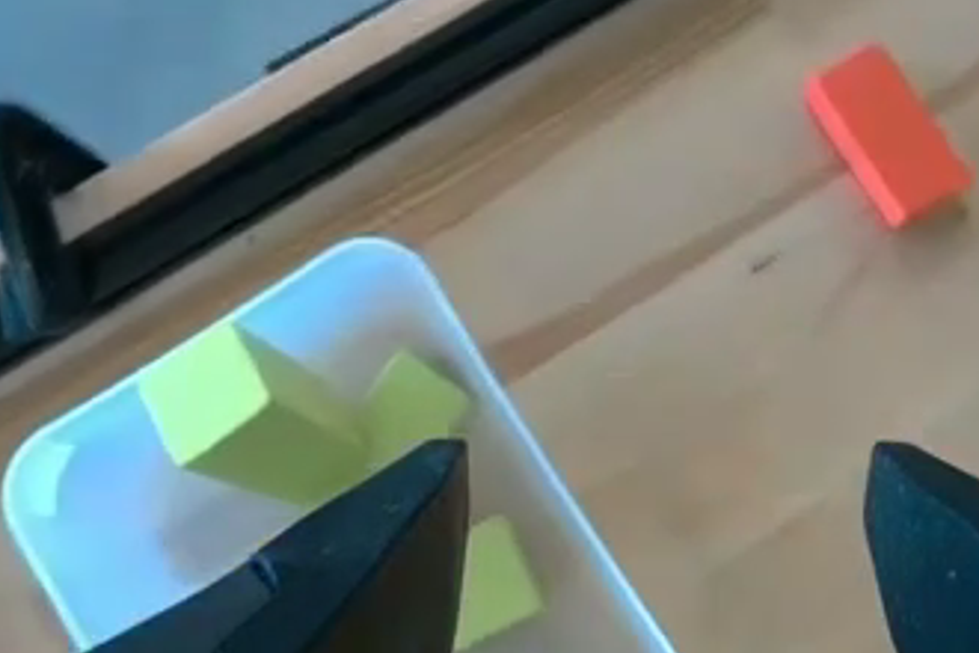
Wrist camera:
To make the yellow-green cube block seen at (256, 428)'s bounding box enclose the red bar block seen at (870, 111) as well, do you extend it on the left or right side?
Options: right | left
right
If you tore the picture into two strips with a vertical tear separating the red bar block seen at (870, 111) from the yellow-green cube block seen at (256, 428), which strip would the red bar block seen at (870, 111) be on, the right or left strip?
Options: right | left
right
